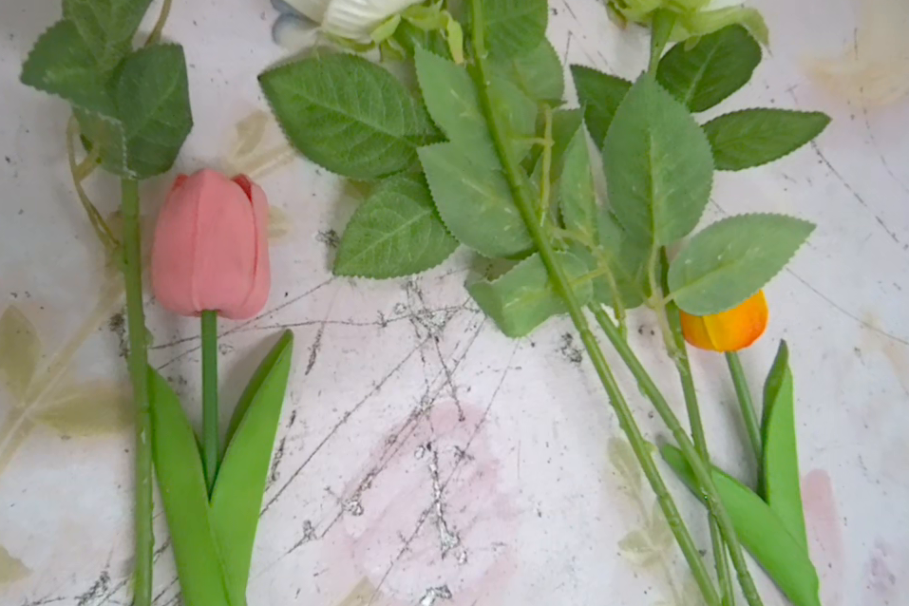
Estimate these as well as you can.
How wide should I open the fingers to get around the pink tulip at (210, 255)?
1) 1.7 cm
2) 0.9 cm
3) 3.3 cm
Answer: 3) 3.3 cm
